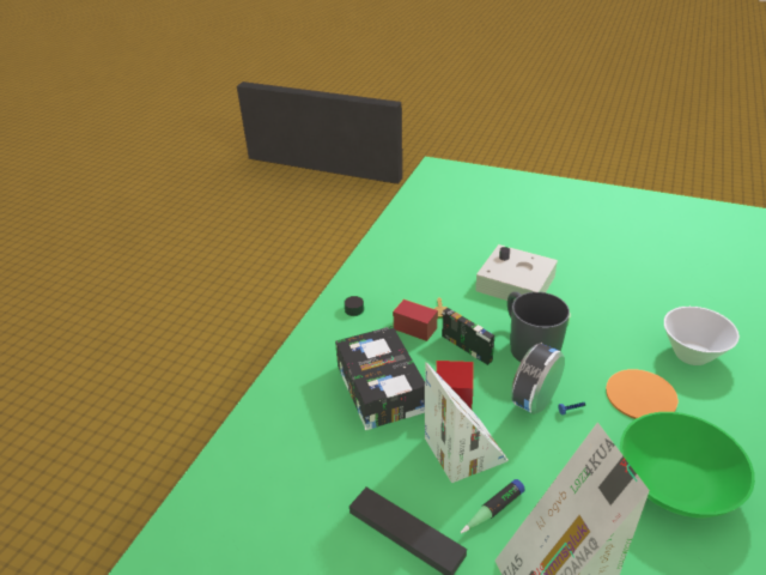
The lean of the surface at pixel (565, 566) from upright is 26 deg.
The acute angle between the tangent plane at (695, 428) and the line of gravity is 26 deg.
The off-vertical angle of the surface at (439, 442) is 0 deg.
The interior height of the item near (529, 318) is 73 millimeters.
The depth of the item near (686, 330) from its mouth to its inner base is 43 millimeters.
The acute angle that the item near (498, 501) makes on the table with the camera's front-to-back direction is 52 deg.
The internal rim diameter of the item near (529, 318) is 72 millimeters.
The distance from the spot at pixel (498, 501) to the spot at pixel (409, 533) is 105 millimeters.
